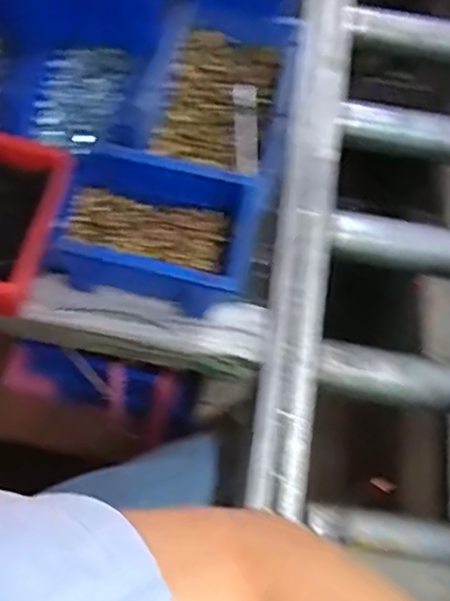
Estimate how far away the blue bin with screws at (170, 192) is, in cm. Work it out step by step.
Edge pixels: (63, 208), (252, 254)
True span ≈ 16.0 cm
Span in pixels = sqrt((252 - 63)^2 + (254 - 208)^2) = 195 px
Focal length ≈ 610 px
Depth = focal length * true span / span in pixels = 610 * 16.0 / 195 = 50.1 cm
